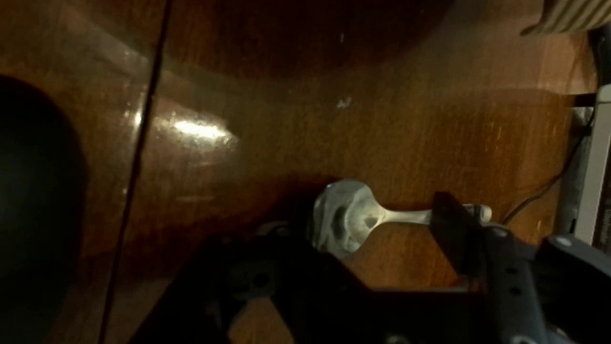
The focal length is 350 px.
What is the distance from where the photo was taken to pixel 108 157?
0.11m

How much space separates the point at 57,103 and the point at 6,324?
2.37 inches

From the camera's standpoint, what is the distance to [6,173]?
81 millimetres

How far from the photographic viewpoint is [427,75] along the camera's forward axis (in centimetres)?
22.4

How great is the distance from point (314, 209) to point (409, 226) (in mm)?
92

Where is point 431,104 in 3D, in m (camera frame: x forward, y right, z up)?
(0.230, 0.081, 0.045)

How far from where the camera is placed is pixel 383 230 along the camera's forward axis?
21.1cm

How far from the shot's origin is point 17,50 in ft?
0.32

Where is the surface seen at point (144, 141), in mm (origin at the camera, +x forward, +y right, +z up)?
(120, -56, 11)

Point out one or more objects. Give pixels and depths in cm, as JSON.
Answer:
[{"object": "silver spoon", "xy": [351, 215], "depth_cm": 16.6}]

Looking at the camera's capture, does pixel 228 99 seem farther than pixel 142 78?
Yes

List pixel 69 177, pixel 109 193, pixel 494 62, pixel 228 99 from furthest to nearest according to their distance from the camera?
pixel 494 62, pixel 228 99, pixel 109 193, pixel 69 177

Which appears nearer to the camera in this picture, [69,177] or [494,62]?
[69,177]

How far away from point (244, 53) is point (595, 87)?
539 mm

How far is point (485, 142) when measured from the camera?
28.5 centimetres

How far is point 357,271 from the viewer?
200mm

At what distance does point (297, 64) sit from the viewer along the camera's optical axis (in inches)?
6.21

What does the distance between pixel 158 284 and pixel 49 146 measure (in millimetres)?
63
